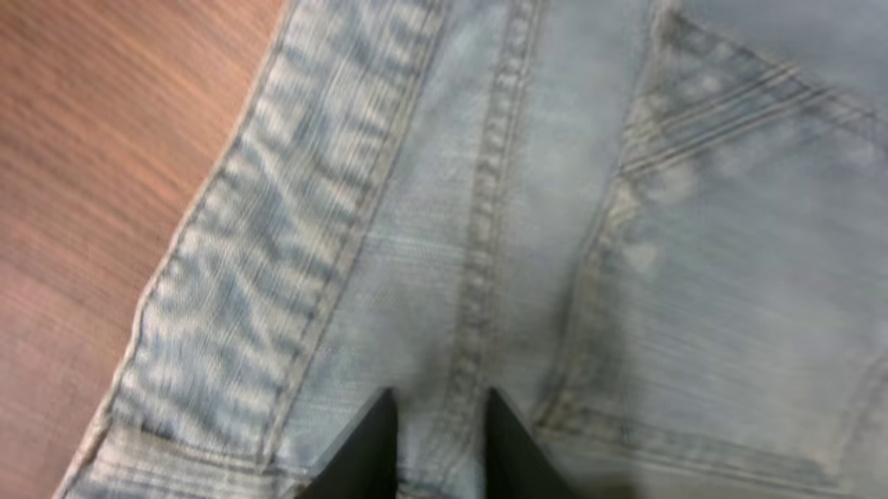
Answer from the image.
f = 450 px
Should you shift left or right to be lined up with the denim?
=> Right
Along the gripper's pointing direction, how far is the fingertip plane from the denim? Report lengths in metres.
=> 0.056 m
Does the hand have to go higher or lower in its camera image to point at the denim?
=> Up
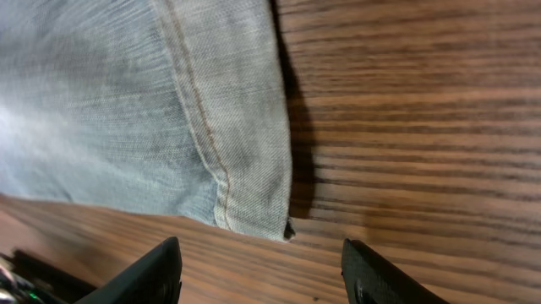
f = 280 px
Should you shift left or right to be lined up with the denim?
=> Left
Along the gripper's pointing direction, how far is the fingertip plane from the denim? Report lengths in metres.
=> 0.033 m
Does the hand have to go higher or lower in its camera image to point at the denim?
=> Up
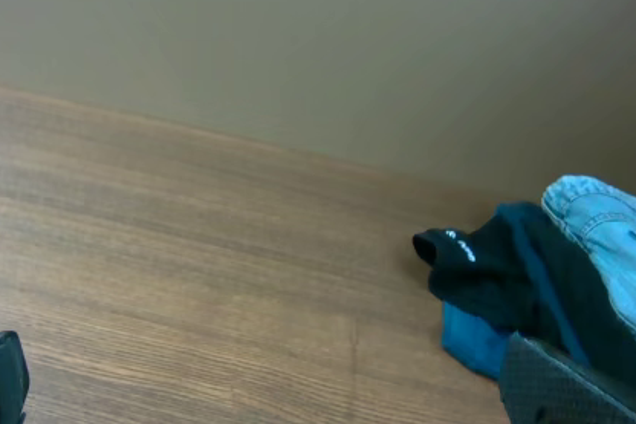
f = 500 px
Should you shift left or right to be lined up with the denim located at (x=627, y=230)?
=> Right
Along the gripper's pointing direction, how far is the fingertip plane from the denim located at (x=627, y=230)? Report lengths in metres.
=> 0.266 m
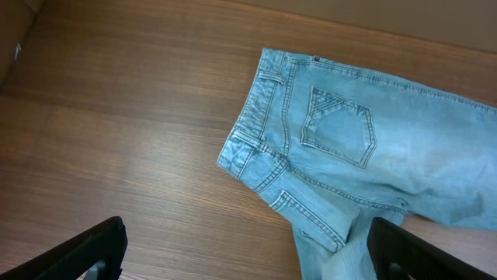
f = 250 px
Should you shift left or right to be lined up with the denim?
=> Right
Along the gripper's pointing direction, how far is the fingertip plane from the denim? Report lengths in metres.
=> 0.300 m
